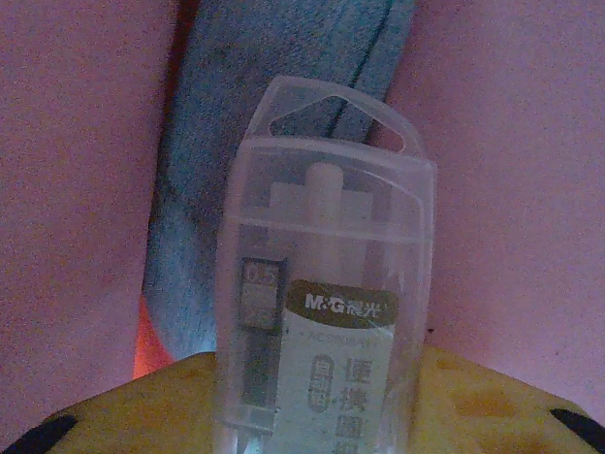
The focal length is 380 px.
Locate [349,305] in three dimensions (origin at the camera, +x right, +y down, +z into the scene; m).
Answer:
(0.009, 0.016, 0.075)

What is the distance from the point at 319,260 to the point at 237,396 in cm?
3.4

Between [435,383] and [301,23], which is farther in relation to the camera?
[301,23]

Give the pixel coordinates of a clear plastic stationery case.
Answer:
(323, 286)

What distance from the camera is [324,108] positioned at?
0.098 m

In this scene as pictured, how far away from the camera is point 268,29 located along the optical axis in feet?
0.328

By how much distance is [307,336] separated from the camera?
0.076m

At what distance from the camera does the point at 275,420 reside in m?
0.077

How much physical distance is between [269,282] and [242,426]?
0.101ft

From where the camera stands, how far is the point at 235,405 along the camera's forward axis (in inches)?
3.13

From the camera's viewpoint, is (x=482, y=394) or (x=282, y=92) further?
(x=282, y=92)

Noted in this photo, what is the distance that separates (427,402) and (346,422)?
0.054ft

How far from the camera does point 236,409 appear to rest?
0.079m

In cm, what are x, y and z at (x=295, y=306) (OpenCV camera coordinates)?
(-0.1, 1.6, 7.7)

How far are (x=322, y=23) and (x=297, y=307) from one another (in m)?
0.070

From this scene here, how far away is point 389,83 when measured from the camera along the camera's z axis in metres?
0.099

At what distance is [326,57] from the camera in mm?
96
